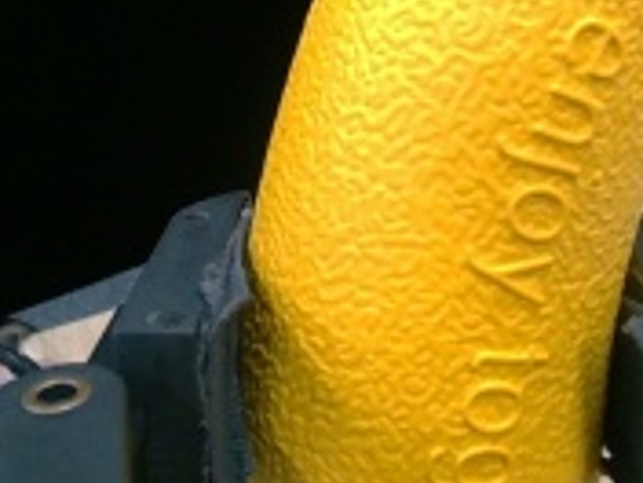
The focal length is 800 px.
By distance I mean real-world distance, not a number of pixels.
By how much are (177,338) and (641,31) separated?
0.050m

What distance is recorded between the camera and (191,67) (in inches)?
47.68

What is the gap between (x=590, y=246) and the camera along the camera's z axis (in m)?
0.075

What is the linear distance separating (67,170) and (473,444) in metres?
1.237

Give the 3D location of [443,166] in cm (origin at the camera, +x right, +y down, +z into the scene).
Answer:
(1.1, -0.7, 7.1)

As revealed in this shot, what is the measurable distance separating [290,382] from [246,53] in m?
1.192

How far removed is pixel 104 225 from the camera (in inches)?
51.64

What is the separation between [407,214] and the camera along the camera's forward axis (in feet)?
0.239

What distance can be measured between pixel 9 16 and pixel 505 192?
1147mm

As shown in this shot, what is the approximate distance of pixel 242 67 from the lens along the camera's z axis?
1237 mm

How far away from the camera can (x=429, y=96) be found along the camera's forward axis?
0.232ft

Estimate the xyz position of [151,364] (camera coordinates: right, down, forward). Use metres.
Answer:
(-0.016, 0.011, 0.075)

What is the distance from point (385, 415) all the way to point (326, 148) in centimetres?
2.6

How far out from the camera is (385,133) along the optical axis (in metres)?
0.073

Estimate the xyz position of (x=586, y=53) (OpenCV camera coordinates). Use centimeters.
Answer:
(2.3, -1.7, 6.8)

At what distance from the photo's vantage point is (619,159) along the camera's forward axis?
0.239ft

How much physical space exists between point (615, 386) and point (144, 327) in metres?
0.049

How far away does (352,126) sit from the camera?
0.244 ft
